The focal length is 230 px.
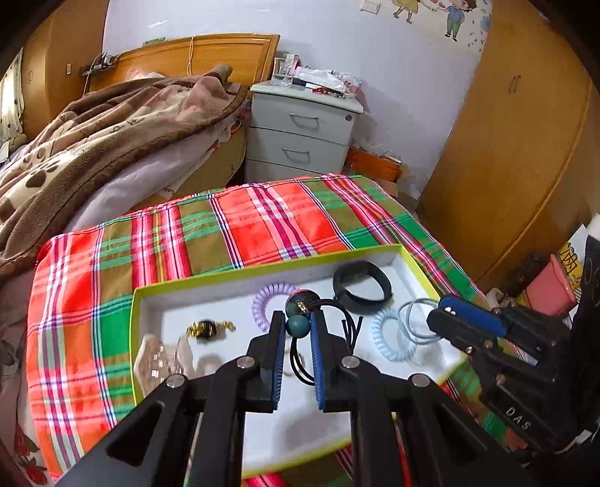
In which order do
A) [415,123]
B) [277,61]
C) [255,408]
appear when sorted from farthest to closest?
[415,123], [277,61], [255,408]

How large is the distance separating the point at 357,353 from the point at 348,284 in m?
0.07

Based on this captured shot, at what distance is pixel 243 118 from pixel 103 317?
82.5 cm

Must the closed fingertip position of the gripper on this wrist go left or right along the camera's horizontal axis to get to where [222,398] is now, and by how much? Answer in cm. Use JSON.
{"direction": "left", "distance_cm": 2.2}

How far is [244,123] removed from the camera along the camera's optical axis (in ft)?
2.46

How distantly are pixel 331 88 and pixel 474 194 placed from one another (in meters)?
0.76

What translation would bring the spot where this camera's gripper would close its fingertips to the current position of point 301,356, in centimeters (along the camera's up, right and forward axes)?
(-4.6, 0.4, 4.6)

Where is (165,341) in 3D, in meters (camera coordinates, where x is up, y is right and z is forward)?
(-0.070, -0.109, 0.161)

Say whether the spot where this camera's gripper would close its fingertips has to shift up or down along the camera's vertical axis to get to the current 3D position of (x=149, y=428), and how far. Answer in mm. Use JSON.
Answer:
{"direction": "down", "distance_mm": 19}

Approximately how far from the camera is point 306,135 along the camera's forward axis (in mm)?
758

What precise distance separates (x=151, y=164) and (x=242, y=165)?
1.686ft

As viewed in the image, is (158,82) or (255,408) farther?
(158,82)

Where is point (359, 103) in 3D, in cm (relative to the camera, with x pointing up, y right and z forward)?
(58.4, 23.6, 71.1)

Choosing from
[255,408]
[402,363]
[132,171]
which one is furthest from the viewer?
[132,171]

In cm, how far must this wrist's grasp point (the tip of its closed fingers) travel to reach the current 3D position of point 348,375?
6.1

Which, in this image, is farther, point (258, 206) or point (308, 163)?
point (308, 163)

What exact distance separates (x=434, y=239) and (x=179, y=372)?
374 mm

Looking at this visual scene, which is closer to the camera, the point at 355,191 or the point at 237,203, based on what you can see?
the point at 237,203

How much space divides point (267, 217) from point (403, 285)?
182 mm

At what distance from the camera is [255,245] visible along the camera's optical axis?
246mm

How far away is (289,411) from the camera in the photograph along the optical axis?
0.15 meters

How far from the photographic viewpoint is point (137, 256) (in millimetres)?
206

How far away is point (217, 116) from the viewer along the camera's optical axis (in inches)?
20.78

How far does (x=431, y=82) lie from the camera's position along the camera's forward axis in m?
0.81

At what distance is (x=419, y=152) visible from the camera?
111.6cm

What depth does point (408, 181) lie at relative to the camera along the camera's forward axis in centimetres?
126.4

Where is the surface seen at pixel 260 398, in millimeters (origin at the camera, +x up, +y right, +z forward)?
(-47, -12, 65)
